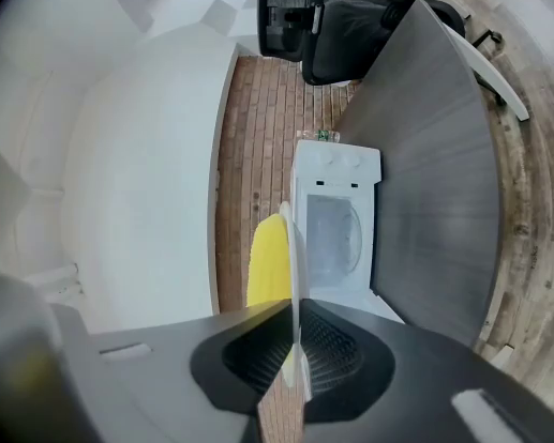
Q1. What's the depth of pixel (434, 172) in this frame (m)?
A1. 0.221 metres.

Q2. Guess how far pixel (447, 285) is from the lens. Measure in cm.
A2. 18.2 centimetres.

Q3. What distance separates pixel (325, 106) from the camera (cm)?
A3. 88.6 centimetres.

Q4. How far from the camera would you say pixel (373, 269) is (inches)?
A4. 17.1 inches.

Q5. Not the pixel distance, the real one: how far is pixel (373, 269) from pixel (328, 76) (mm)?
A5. 729 millimetres.

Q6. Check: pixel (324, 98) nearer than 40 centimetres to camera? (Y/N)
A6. N.

